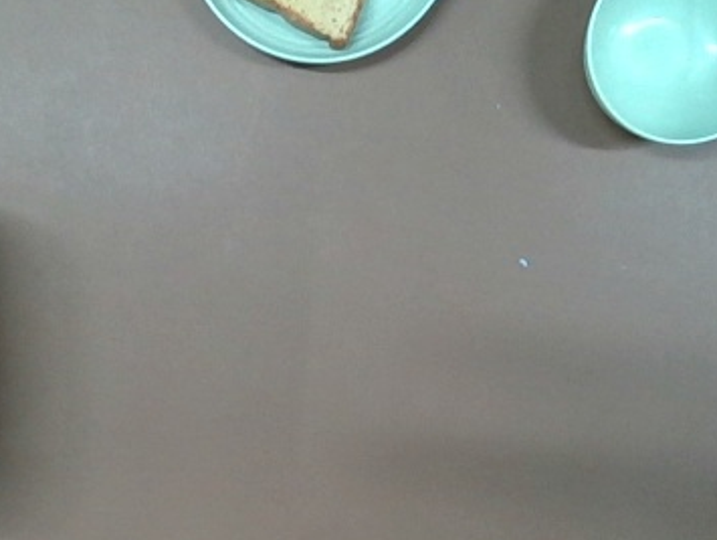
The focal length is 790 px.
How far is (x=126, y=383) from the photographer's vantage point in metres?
0.614

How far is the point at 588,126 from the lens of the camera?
2.022 ft

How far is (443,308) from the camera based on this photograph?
621 mm

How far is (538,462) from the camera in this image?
0.632 metres

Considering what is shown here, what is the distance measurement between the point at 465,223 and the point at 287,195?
0.453 feet

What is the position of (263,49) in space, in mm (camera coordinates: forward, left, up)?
(582, 70, 159)

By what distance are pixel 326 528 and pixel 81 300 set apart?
27.2 cm

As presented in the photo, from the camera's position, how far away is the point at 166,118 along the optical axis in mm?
602

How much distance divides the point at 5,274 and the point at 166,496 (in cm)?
22.3

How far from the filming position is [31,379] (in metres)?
0.610

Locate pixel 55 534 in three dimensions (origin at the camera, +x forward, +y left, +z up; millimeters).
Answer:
(620, 255, -222)

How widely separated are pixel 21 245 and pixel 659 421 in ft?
1.721

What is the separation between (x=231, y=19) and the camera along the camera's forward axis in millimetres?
581

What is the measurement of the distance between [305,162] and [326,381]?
17.1 centimetres

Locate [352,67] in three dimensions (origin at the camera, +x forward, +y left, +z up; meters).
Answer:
(0.606, 0.006, 0.150)

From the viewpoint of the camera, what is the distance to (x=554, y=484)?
633 millimetres

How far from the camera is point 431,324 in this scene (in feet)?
2.038

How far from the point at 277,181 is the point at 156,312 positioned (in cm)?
14.1
